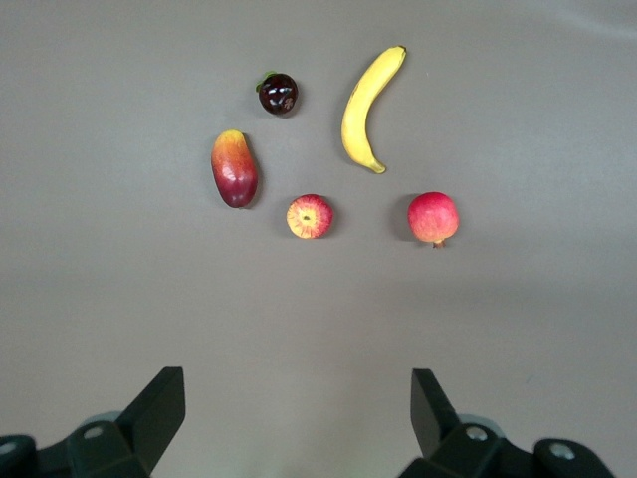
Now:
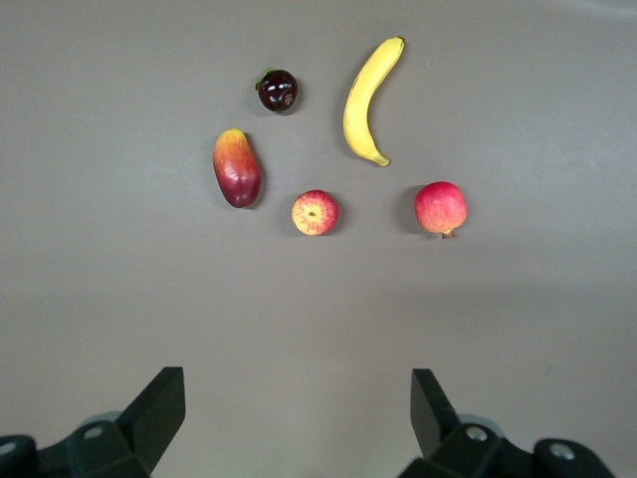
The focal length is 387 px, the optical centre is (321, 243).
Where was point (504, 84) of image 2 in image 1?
[502, 97]
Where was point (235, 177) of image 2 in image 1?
[232, 178]
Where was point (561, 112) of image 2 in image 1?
[557, 128]
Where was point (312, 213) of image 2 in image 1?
[306, 217]
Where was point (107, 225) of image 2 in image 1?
[105, 218]
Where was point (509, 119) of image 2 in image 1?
[505, 133]
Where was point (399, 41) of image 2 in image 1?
[401, 50]
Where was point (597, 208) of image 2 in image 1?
[587, 224]
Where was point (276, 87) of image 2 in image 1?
[276, 90]
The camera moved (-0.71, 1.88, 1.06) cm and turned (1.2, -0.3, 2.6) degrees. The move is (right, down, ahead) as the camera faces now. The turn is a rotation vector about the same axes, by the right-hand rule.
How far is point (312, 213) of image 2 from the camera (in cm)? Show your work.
Match in image 1: (306, 217)
Lens distortion: small
With the camera's turn undone = (306, 217) rotated by (-1.2, 0.3, -2.6) degrees = (307, 226)
Disparity in y = 226 - 213 = 13 px
Pixels from centre = 226 - 243 = -17 px
Depth = (focal length * move down - pixels from centre * move ahead) / disparity = (387 * 1.88 - (-17) * 1.06) / 13 = (727.56 - (-18.02)) / 13 = 745.58 / 13 = 57.4 cm
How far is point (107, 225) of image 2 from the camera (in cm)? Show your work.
Match in image 1: (105, 218)
Lens distortion: small
With the camera's turn undone = (105, 218) rotated by (-1.2, 0.3, -2.6) degrees = (107, 236)
Disparity in y = 236 - 225 = 11 px
Pixels from centre = 236 - 243 = -7 px
Depth = (focal length * move down - pixels from centre * move ahead) / disparity = (387 * 1.88 - (-7) * 1.06) / 11 = (727.56 - (-7.42)) / 11 = 734.98 / 11 = 66.8 cm
